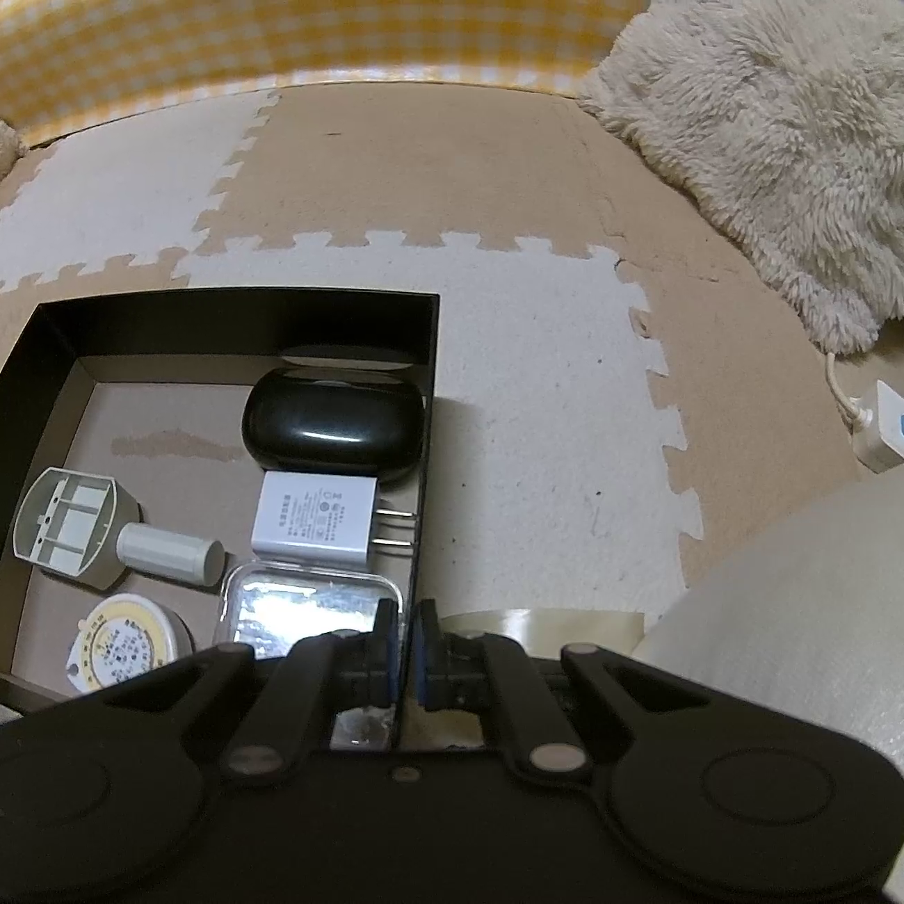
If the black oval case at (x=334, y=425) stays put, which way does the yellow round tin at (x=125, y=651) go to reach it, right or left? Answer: right
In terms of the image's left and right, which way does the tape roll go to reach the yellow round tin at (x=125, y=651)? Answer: left
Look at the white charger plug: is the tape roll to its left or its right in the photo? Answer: right
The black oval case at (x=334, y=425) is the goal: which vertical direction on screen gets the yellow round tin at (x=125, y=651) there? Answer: up
